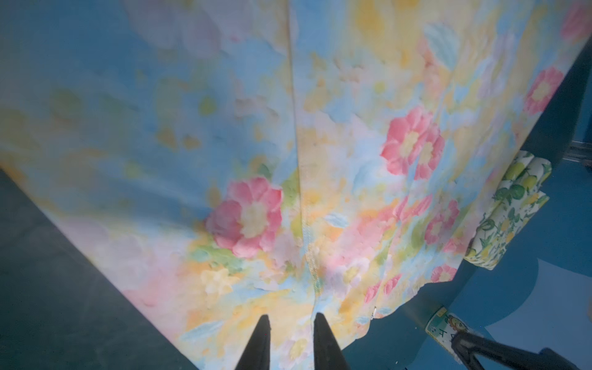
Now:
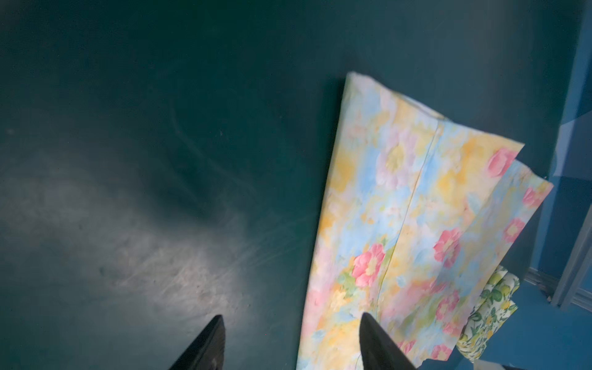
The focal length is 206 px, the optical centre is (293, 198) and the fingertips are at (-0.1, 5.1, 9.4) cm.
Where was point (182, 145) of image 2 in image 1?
out of view
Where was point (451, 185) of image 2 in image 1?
[386, 16]
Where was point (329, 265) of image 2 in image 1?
[133, 247]
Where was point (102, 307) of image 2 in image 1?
out of view
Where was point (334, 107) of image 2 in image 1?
out of view
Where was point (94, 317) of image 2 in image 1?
out of view
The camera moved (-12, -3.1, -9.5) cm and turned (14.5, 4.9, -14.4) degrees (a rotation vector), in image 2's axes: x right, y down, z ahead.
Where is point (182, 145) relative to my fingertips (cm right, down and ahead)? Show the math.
In image 1: out of view, so can't triangulate
Depth ≈ 10.4 cm
Right of the camera ≈ -5.6 cm
Down from the camera ≈ -2.5 cm
From the fingertips = (right, down, depth) - fingertips = (-5.6, -2.5, 10.4) - (-0.1, 5.1, 9.4) = (-5.5, -7.6, 1.0) cm
Between the fingers? no
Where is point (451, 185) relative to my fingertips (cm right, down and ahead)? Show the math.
In image 1: (386, 16)
Lens distortion: small
Corrected for the turn = (386, 16) rotated by (-14.5, -4.9, 14.4) degrees = (382, 117)
Parallax in x = 382 - 451 = -69 px
Pixels from centre = 382 - 293 = 89 px
Depth = (focal length · move right - pixels from centre · move ahead) / parallax = (206 · (-12) - 89 · (-9.5)) / (-69) = (-2472 - (-845.5)) / (-69) = -1626.5 / (-69) = 23.6 cm
Right of the camera = (x - centre x) · depth / focal length = (451 - 293) · 23.6 / 206 = 18.1 cm
Down from the camera = (y - centre y) · depth / focal length = (185 - 198) · 23.6 / 206 = -1.5 cm
From the fingertips = (right, down, depth) - fingertips = (18.1, -1.5, 23.6) - (-0.1, 5.1, 9.4) = (18.2, -6.6, 14.2) cm
Between the fingers? no
